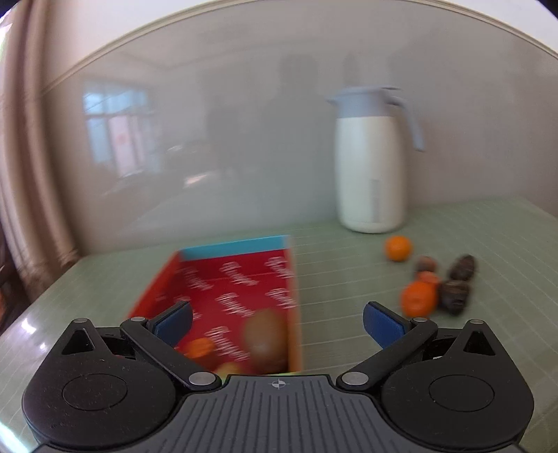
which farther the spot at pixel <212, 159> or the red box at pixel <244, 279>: the spot at pixel <212, 159>
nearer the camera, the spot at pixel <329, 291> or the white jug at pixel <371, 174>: the spot at pixel <329, 291>
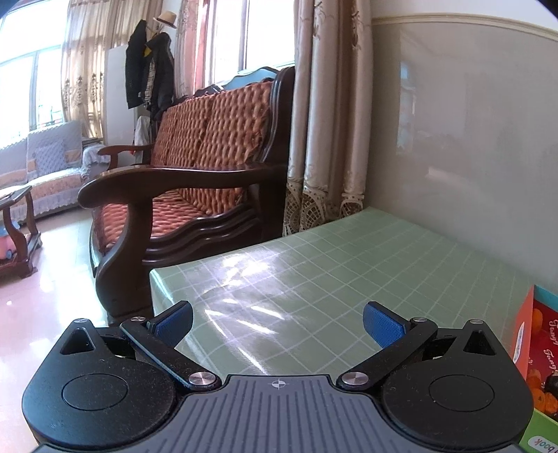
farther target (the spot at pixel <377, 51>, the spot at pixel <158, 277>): the spot at pixel <377, 51>
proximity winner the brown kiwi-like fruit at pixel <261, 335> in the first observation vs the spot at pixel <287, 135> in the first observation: the brown kiwi-like fruit at pixel <261, 335> in the first observation
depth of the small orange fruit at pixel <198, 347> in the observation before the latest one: 22.4 cm
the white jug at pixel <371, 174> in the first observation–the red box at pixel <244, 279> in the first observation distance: 26.6 cm
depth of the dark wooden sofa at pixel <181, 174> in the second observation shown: 53.8 cm
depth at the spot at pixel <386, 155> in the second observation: 59.6 cm
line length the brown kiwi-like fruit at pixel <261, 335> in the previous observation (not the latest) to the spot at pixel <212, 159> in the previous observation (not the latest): 42.4 cm
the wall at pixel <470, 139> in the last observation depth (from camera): 41.2 cm
